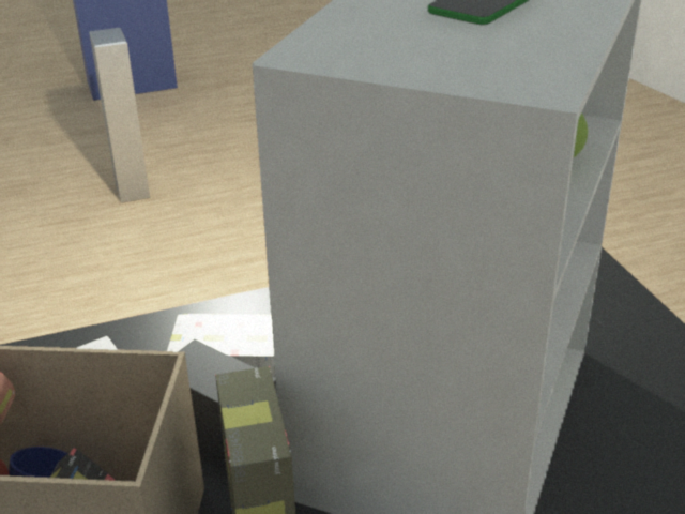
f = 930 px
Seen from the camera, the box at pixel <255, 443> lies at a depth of 95.2 cm.
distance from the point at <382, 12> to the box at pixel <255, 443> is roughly 46.0 cm
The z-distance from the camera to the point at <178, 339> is 132.0 cm.
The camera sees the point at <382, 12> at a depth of 95.8 cm.
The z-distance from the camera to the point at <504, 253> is 84.2 cm.
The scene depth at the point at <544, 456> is 119.0 cm.
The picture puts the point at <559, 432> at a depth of 124.0 cm.
